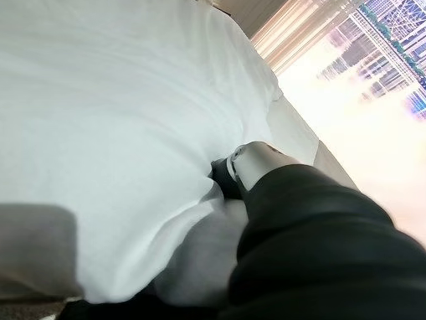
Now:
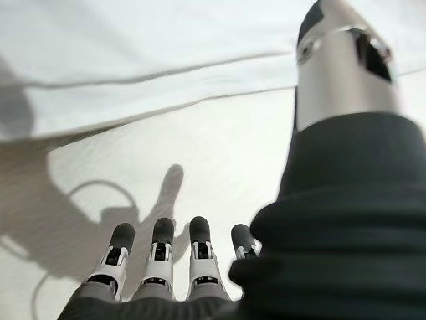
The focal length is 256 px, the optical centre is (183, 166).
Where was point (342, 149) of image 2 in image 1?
on the gripper
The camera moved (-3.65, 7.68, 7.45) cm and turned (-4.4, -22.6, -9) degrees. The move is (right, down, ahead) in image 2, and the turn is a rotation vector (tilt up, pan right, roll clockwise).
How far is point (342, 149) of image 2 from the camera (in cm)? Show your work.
Match in image 1: it moves with the camera, so can't triangulate
Estimated depth ~ 5.4 cm
